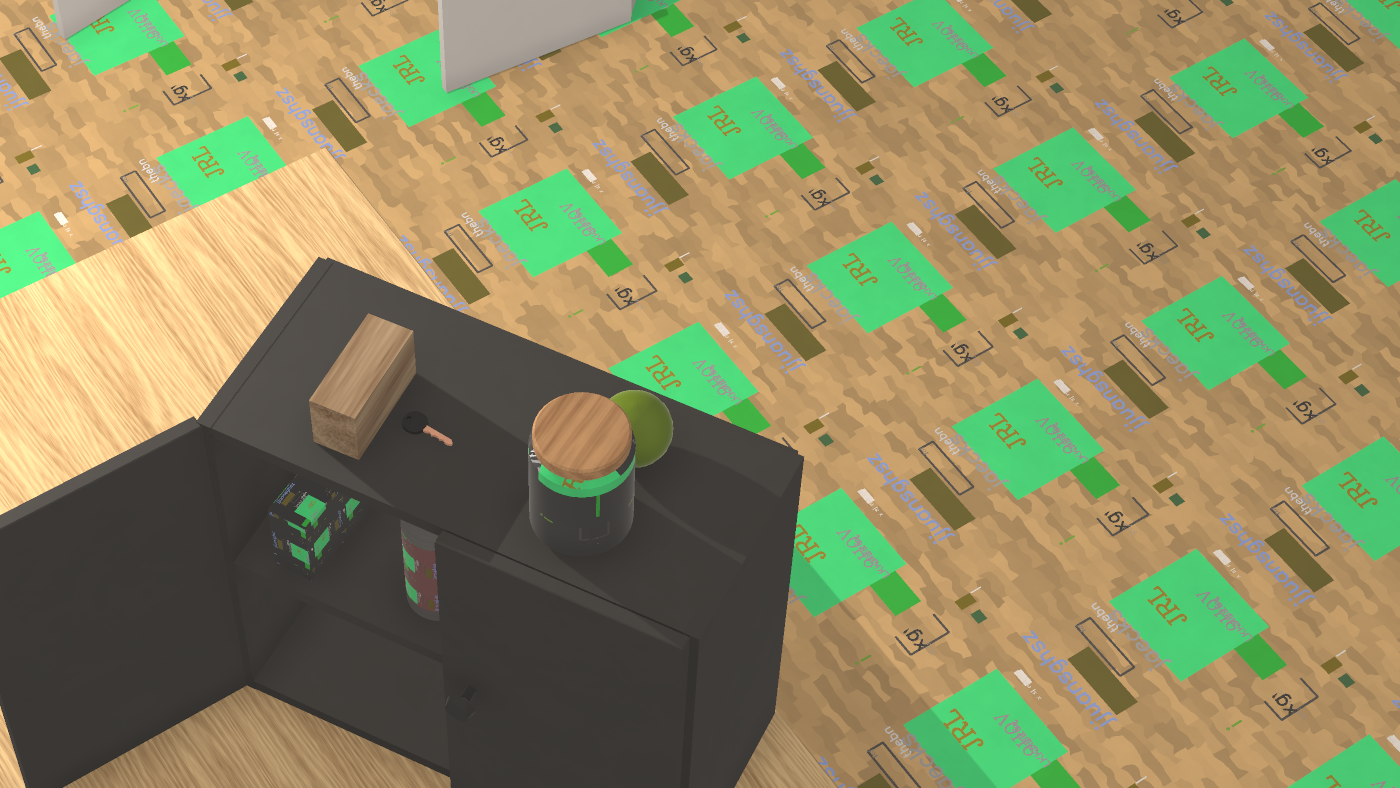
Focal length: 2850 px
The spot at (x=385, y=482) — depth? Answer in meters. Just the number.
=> 2.43
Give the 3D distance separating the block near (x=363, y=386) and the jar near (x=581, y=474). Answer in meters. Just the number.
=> 0.24
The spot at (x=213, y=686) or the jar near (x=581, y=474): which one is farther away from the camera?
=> spot at (x=213, y=686)
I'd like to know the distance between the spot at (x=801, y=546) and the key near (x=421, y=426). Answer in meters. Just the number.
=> 1.32
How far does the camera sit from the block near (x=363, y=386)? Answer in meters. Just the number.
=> 2.42
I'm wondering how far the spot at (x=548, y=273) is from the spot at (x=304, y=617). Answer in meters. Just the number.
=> 1.21
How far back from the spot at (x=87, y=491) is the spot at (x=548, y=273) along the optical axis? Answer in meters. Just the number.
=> 1.55
